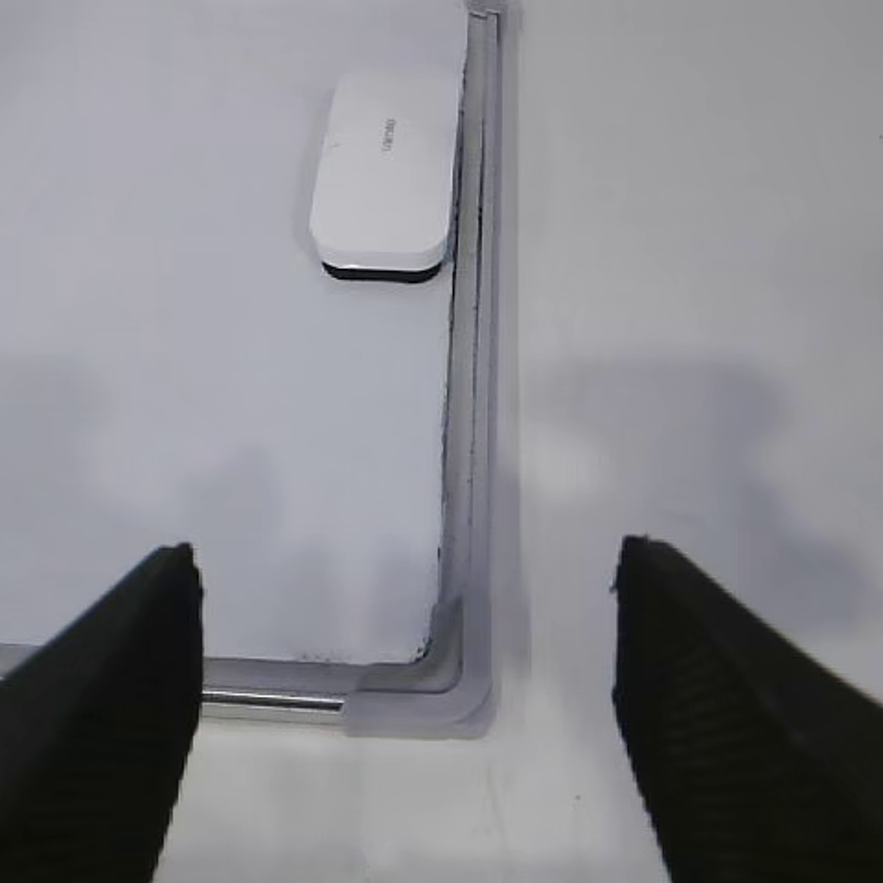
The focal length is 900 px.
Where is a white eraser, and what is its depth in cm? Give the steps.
Location: (381, 212)
Endpoints: (319, 168), (453, 177)
Size in the image = √((453 - 319)² + (177 - 168)²) = 134 px
Actual size ≈ 6.4 cm
Distance from the camera = focal length × actual size / size in the image = 900 × 6.4 / 134 = 43.0 cm
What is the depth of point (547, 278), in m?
0.41
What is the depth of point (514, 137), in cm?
46.6
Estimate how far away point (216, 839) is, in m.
0.28
